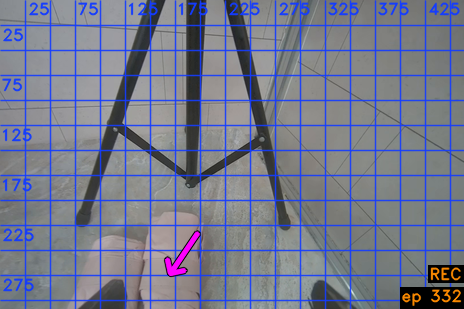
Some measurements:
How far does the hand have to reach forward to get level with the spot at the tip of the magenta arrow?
Around 9.1 cm
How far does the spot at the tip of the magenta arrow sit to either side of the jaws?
5.4 cm left
